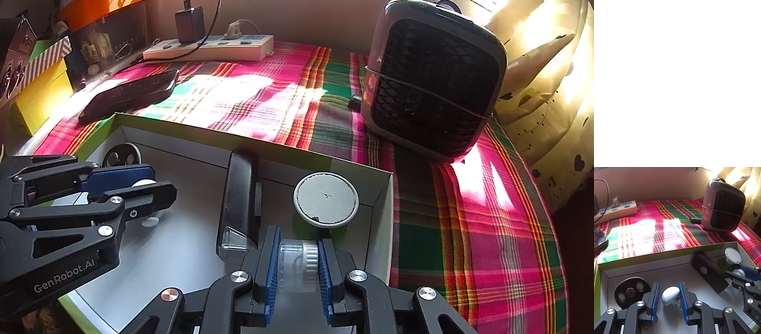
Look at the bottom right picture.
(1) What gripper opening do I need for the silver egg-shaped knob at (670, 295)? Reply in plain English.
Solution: Around 1.9 cm, I'd say.
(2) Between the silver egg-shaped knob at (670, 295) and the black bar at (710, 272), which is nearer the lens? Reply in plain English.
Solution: the silver egg-shaped knob
